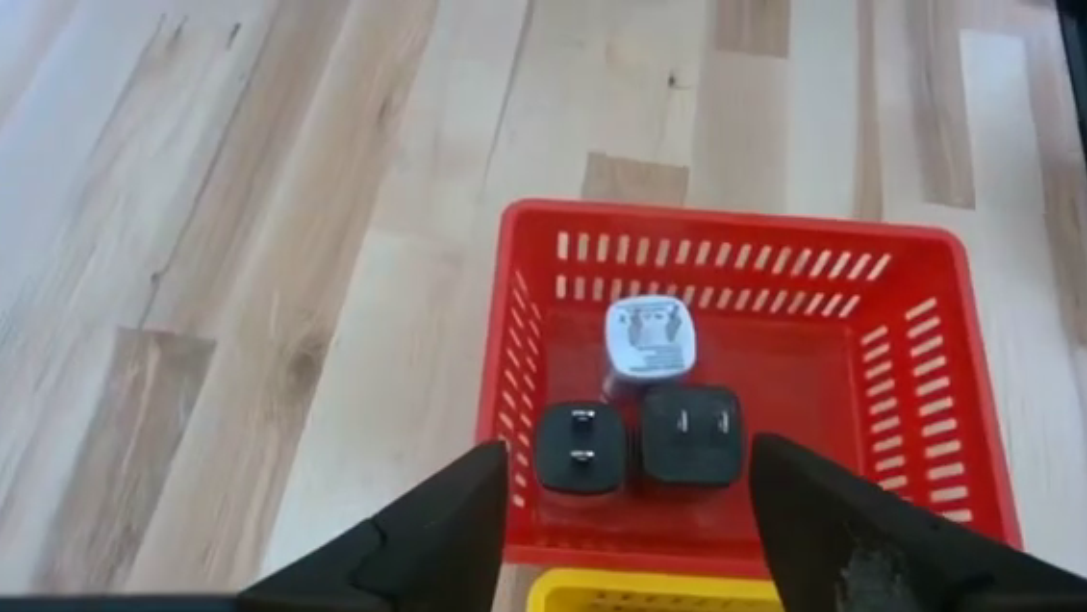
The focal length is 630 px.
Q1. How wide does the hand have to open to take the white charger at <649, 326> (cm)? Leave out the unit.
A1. 3.0

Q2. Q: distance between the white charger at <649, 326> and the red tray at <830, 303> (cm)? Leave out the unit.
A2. 7.9

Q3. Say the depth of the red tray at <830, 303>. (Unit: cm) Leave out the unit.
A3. 24.1

